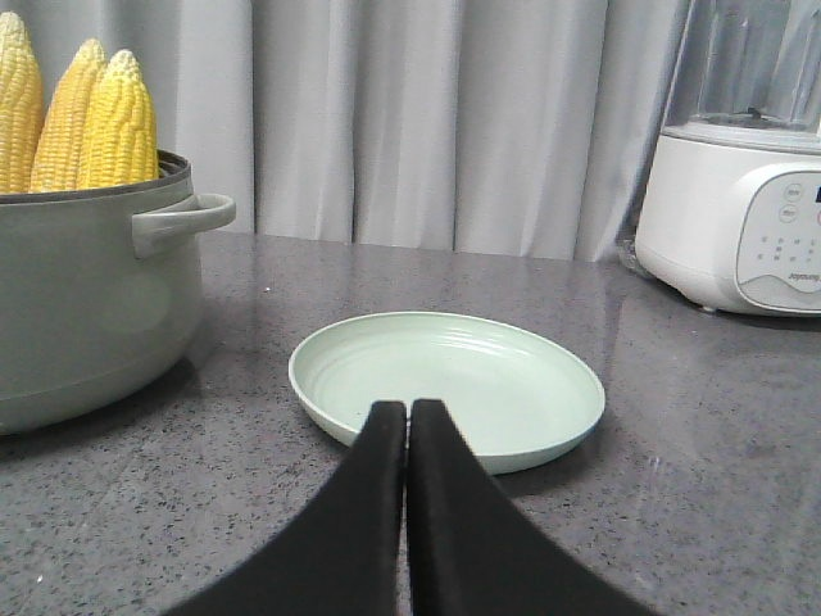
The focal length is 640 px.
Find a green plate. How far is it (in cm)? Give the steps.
Position in the image: (522, 398)
Edge pixels: (291, 357), (599, 418)
Span in pixels = √((599 - 291)² + (418 - 357)²) = 314 px
Real span ≈ 19.4 cm
Distance = focal length × real span / span in pixels = 640 × 19.4 / 314 = 39.5 cm
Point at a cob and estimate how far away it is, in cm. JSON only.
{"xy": [21, 82], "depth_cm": 44.3}
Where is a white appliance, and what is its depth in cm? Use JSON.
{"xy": [727, 231], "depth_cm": 60.5}
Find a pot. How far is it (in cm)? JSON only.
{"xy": [100, 276], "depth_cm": 33.4}
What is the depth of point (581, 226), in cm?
81.6
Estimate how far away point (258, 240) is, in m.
0.796
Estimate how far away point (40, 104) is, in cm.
45.8
